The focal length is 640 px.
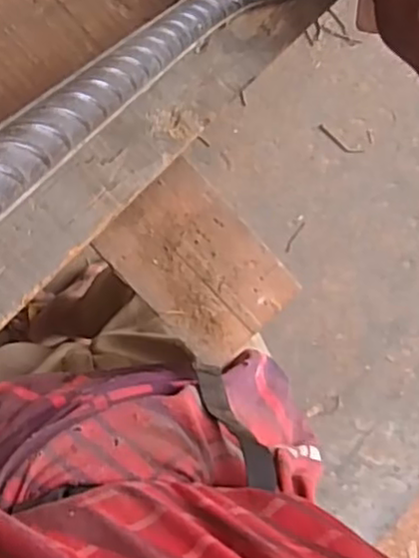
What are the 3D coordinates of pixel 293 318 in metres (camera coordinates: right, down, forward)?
(0.164, 0.070, 1.396)

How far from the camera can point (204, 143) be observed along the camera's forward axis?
1.269m

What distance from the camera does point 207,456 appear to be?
0.447 metres

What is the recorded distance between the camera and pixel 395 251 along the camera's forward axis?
4.754 ft

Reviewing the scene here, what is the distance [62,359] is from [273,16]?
39.1cm

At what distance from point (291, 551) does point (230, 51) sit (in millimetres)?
290

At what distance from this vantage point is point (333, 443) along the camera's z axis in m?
1.486

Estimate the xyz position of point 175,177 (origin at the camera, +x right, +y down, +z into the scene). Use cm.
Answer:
(-3.0, -8.7, 53.8)

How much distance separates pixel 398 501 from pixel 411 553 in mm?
115

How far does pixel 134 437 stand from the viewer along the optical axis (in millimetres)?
442

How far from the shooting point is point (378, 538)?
4.954 ft

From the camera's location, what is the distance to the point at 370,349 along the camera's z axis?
1.465 meters

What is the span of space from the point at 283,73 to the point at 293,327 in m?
0.520

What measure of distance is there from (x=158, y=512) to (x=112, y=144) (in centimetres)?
21.7

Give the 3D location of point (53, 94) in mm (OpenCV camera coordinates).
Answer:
(-66, -78, 257)

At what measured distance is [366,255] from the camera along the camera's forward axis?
142.5 centimetres

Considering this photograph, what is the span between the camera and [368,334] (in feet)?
4.782
